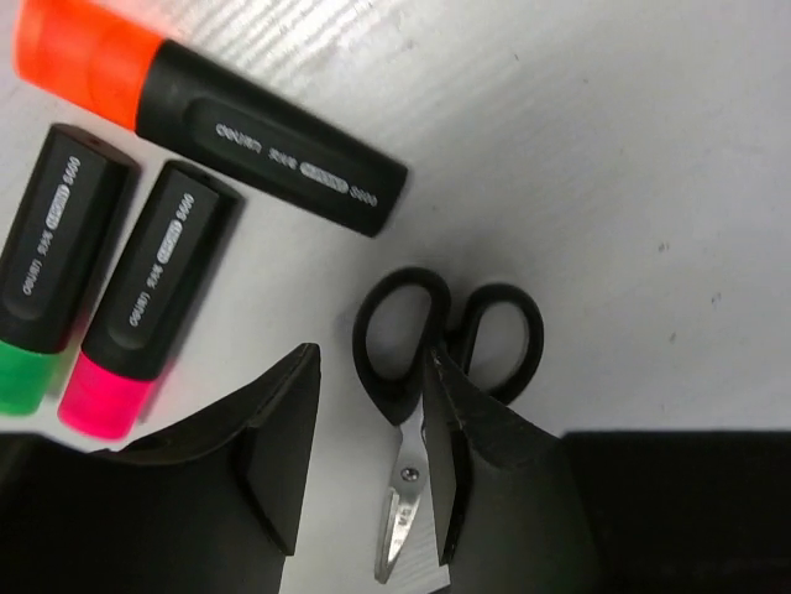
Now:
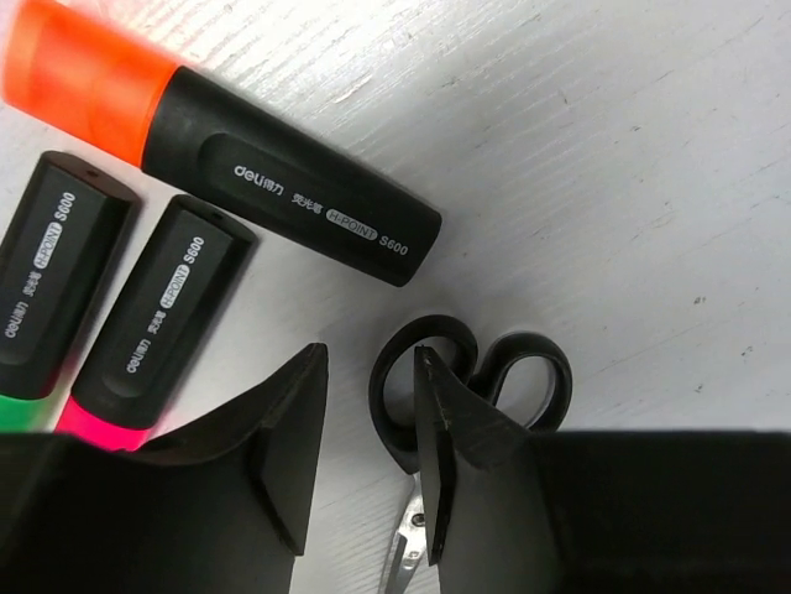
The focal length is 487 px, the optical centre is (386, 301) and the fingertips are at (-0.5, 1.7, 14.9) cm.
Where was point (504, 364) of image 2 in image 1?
[477, 313]
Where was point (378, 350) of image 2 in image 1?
[359, 302]
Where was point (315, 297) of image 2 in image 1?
[298, 252]
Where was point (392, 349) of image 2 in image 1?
[371, 300]
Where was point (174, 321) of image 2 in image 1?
[171, 275]
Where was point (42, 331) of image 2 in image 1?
[54, 287]
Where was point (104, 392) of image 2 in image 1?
[110, 345]
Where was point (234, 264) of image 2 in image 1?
[222, 220]
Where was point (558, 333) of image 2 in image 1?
[529, 283]
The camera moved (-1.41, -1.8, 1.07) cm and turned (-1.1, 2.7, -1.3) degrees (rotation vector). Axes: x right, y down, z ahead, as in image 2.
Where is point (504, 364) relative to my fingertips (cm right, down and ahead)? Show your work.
In image 1: (477, 313)
Lens distortion: small
With the camera's turn undone = (477, 313) rotated by (1.1, -2.7, 1.3) degrees = (453, 305)
Disparity in y = 305 - 364 = -59 px
Pixels from centre = 305 - 301 = 4 px
Depth = (focal length * move down - pixels from centre * move ahead) / disparity = (487 * (-1.8) - 4 * 1.07) / (-59) = (-876.6 - 4.28) / (-59) = -880.88 / (-59) = 14.9 cm
Right of the camera = (x - centre x) * depth / focal length = (504 - 386) * 14.9 / 487 = 3.6 cm
Down from the camera = (y - centre y) * depth / focal length = (364 - 301) * 14.9 / 487 = 1.9 cm
Offset = (right, down, depth) - fingertips = (3.6, 1.9, 14.9) - (-0.5, 1.7, 14.9) = (4.1, 0.2, 0.0) cm
Would closing now pinch that exact spot? maybe
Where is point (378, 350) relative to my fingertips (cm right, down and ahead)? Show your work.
In image 1: (359, 302)
Lens distortion: small
With the camera's turn undone = (359, 302) rotated by (1.1, -2.7, 1.3) degrees = (336, 292)
Disparity in y = 292 - 350 = -58 px
Pixels from centre = 292 - 301 = -9 px
Depth = (focal length * move down - pixels from centre * move ahead) / disparity = (487 * (-1.8) - (-9) * 1.07) / (-58) = (-876.6 - (-9.63)) / (-58) = -866.97 / (-58) = 14.9 cm
Right of the camera = (x - centre x) * depth / focal length = (378 - 386) * 14.9 / 487 = -0.2 cm
Down from the camera = (y - centre y) * depth / focal length = (350 - 301) * 14.9 / 487 = 1.5 cm
Offset = (right, down, depth) - fingertips = (-0.2, 1.5, 14.9) - (-0.5, 1.7, 14.9) = (0.3, -0.2, 0.0) cm
Would closing now pinch that exact spot? yes
